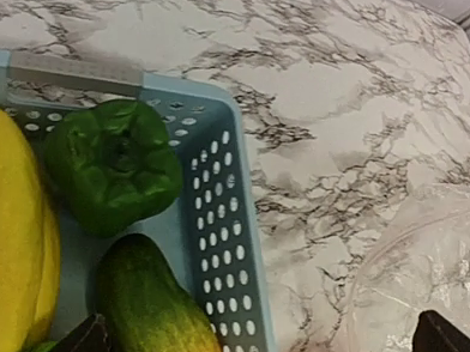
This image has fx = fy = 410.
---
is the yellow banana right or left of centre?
Left

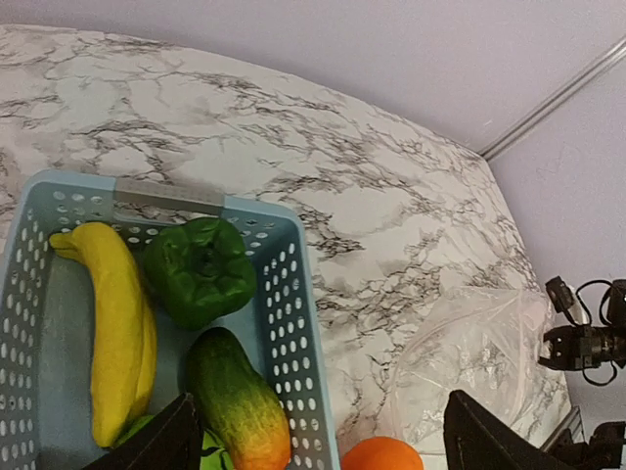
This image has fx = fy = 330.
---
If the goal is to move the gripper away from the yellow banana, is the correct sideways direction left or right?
Right

